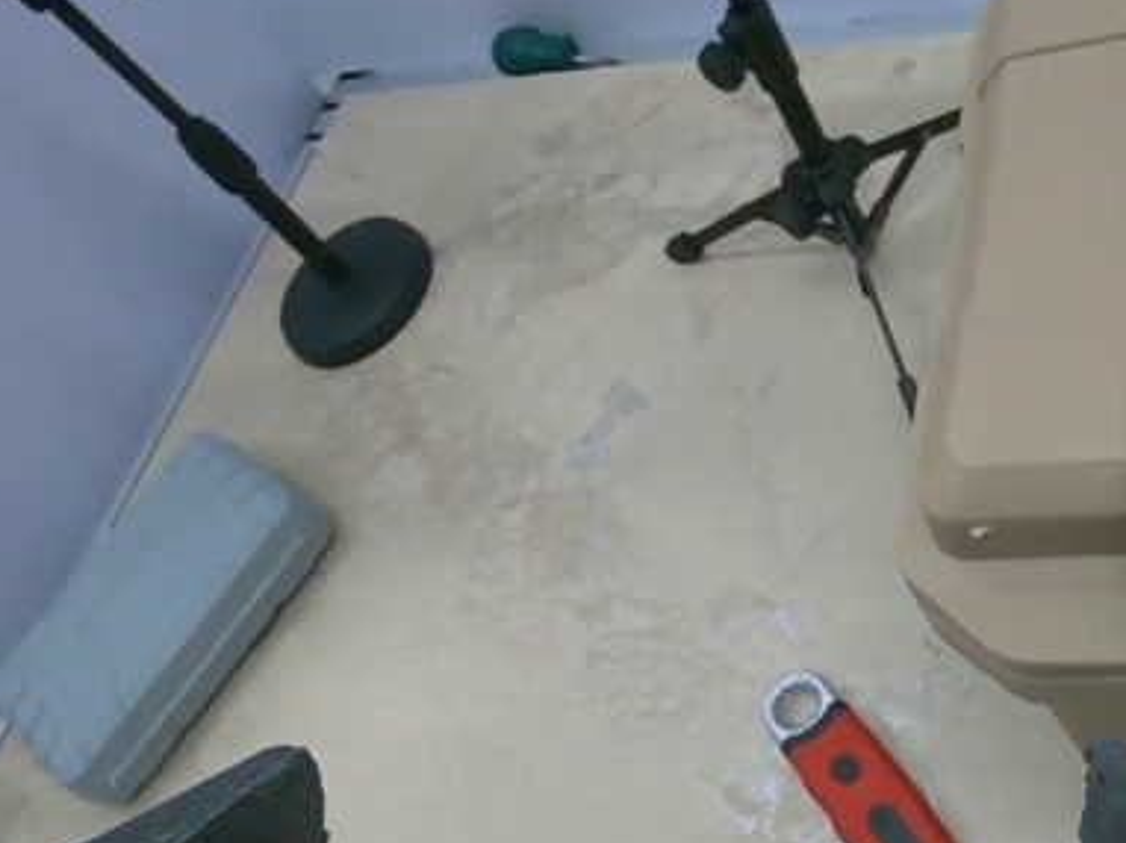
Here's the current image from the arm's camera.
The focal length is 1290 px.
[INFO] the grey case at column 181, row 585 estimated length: 7.7 inches
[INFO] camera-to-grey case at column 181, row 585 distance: 27.2 inches
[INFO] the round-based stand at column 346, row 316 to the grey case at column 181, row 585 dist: 8.1 inches
